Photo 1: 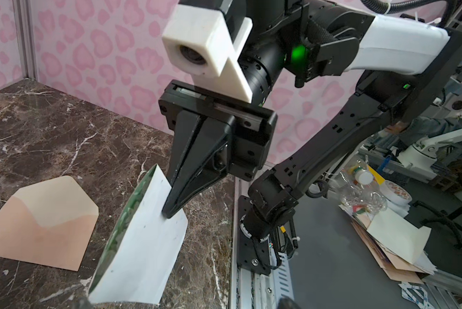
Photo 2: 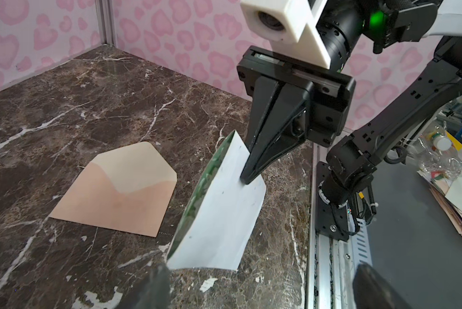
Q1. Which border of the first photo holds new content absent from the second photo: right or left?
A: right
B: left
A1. A

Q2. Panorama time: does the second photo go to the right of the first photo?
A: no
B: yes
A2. A

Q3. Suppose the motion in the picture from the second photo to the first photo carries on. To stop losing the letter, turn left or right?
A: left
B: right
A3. A

